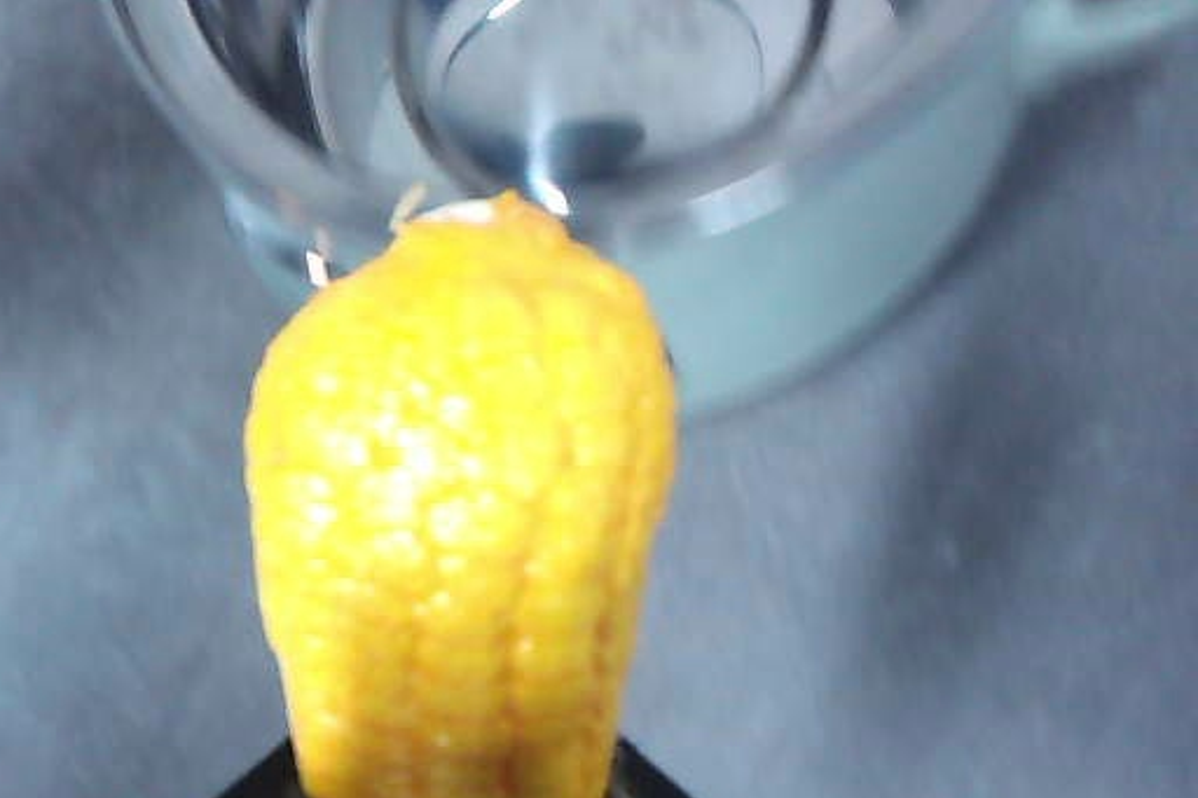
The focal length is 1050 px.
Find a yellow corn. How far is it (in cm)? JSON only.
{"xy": [462, 420], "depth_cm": 9.0}
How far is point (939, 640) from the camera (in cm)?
31.9
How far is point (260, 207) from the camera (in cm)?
25.2
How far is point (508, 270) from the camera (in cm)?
9.5
